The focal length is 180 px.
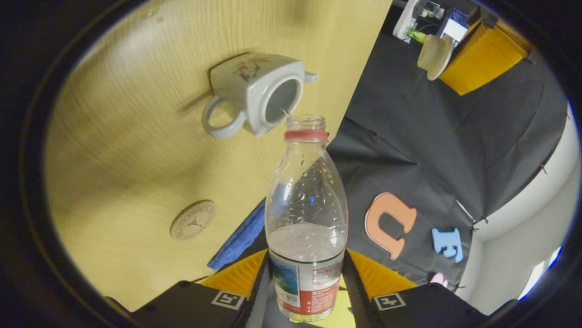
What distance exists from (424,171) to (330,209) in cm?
110.4

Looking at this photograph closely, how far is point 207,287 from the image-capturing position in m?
0.066

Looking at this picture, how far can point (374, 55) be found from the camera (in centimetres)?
67.7

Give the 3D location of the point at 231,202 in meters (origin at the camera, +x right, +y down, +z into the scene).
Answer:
(-0.154, 0.109, 0.426)

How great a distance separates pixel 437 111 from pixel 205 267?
1304mm

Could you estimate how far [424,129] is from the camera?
728mm

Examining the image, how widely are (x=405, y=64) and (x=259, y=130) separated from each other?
2.961 ft

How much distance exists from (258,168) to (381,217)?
0.601 meters

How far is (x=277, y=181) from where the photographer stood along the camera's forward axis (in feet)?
0.365

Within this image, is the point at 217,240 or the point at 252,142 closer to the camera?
the point at 252,142

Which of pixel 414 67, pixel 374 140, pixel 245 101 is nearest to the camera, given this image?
pixel 245 101

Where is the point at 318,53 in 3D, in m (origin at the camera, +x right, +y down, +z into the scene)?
(0.045, -0.240, 0.276)

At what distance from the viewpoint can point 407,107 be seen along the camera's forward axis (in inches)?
28.42

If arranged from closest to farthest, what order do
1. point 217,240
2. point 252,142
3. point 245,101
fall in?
1. point 245,101
2. point 252,142
3. point 217,240

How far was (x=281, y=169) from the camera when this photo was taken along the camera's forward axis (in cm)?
11.3

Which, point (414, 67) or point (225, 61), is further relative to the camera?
point (414, 67)

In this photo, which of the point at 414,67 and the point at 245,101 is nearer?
the point at 245,101

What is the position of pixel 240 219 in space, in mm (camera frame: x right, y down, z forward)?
(-168, 200, 543)

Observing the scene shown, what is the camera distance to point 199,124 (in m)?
0.208

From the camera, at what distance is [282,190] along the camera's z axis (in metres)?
0.107

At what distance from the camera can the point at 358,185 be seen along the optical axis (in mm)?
758

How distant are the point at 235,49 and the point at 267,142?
25.3 cm

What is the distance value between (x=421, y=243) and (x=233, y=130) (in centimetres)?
99.5
